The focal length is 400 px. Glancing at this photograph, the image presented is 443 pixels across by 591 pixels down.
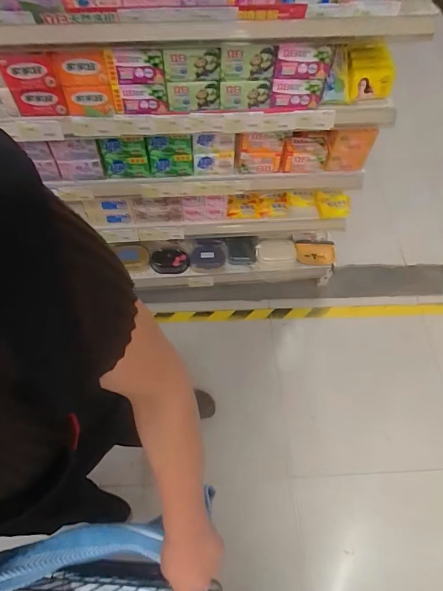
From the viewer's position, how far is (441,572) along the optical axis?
117.0cm

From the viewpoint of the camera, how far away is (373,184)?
2205 mm

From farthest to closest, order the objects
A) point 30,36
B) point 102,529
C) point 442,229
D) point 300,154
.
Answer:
point 442,229, point 300,154, point 30,36, point 102,529

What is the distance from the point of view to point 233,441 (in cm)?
134.8

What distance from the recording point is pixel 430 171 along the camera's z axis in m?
2.132

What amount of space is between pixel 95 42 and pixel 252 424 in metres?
1.171

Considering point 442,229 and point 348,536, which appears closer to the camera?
point 348,536

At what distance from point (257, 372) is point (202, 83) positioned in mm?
976

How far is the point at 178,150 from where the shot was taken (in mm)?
992

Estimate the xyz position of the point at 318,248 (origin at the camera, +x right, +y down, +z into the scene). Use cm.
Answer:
(34.5, -16.8, 141.6)

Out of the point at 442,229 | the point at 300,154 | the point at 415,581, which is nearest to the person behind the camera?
the point at 300,154

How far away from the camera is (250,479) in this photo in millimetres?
1255

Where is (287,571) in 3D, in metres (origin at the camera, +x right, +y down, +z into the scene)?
(0.193, 0.801, 1.158)

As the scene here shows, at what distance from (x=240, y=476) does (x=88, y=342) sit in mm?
1157

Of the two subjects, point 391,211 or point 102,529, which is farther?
point 391,211

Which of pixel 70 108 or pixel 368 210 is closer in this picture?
pixel 70 108

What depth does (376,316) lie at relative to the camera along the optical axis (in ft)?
4.997

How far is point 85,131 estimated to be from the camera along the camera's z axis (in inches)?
34.82

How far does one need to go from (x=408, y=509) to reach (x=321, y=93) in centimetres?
121.5

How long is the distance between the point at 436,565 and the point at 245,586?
1.865ft

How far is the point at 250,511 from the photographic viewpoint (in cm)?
121.8

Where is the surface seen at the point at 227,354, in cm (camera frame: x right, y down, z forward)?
(2.3, 22.1, 148.1)

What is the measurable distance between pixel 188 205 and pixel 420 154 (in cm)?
159.8
